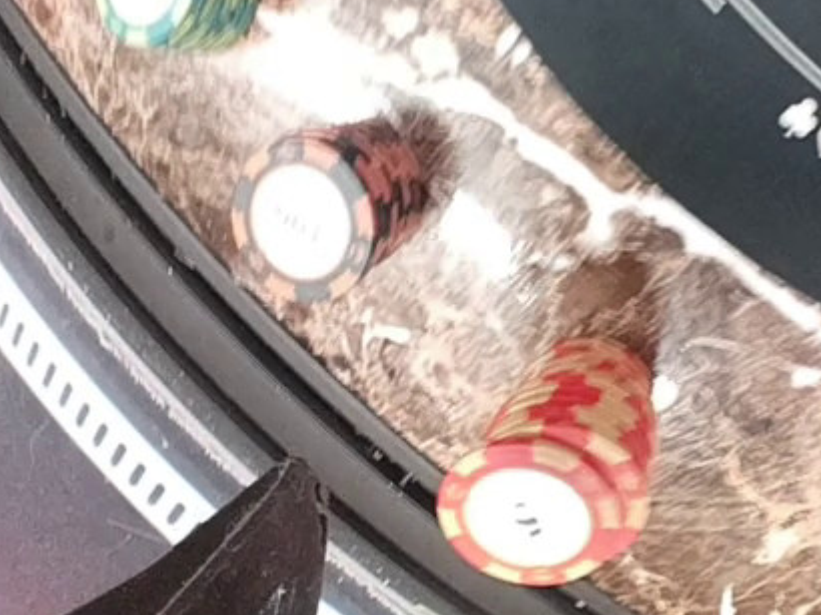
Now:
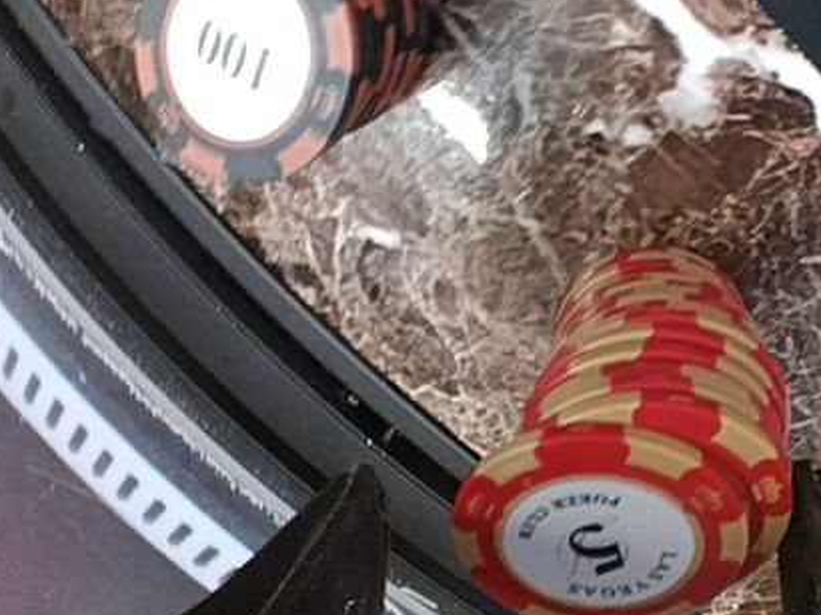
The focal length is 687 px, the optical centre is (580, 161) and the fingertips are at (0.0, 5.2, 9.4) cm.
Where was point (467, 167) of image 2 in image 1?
[452, 286]
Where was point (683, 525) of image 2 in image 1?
[575, 503]
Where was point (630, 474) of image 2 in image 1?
[537, 468]
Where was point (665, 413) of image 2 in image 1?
[557, 431]
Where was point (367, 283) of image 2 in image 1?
[386, 367]
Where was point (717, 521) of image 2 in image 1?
[595, 500]
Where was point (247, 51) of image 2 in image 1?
[307, 222]
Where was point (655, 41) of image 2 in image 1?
[570, 200]
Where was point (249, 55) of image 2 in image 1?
[309, 223]
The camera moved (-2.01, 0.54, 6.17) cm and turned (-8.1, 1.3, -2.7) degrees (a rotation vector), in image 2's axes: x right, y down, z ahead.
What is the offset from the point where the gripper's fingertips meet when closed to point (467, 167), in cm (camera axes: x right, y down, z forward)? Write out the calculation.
Same point in image 1: (452, 286)
Lens distortion: too large to triangulate
Depth ≈ 13.2 cm
Right of the camera = (x - centre x) · depth / focal length = (467 - 580) · 13.2 / 687 = -2.2 cm
Down from the camera = (y - centre y) · depth / focal length = (167 - 161) · 13.2 / 687 = 0.1 cm
From the fingertips = (right, down, depth) - fingertips = (-2.2, 0.1, 13.2) - (0.0, 5.2, 9.4) = (-2.2, -5.1, 3.8) cm
Would closing now pinch that exact spot? no
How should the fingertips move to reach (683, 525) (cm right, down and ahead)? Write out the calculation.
Same point in image 1: (575, 503)
Lens distortion: noticeable, but triangulation still works here
With the camera's turn undone = (575, 503) rotated by (8.1, -1.3, 2.7) degrees = (547, 388)
Disparity in y = 388 - 525 = -137 px
Pixels from centre = 388 - 161 = 227 px
Depth = (focal length · move down - pixels from centre · move ahead) / disparity = (687 · 0.54 - 227 · 6.17) / (-137) = (370.98 - 1400.59) / (-137) = -1029.61 / (-137) = 7.5 cm
Right of the camera ≈ 1.3 cm
Down from the camera ≈ 4.4 cm
From the fingertips = (right, down, depth) - fingertips = (1.3, 4.4, 7.5) - (0.0, 5.2, 9.4) = (1.3, -0.8, -1.9) cm
Would closing now pinch that exact spot? maybe
